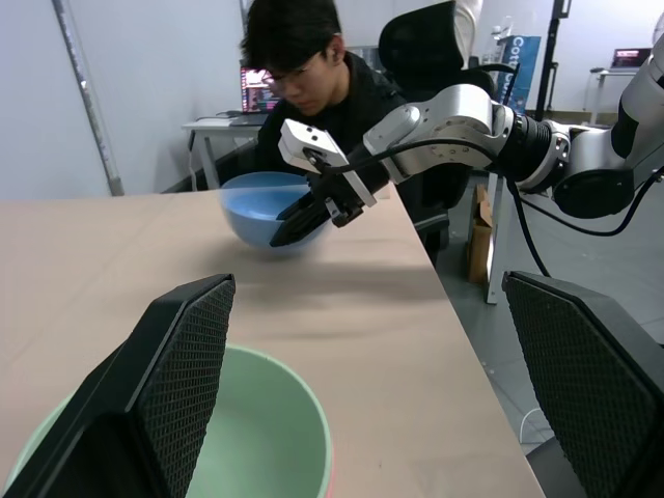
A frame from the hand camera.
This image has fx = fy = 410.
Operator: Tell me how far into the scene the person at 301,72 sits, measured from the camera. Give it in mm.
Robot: 813 mm
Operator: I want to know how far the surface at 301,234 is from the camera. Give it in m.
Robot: 0.44 m
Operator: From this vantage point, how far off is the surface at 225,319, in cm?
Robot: 10 cm
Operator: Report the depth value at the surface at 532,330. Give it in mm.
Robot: 87 mm
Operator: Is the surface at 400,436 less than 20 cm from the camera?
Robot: nope
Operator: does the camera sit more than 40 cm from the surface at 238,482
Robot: nope
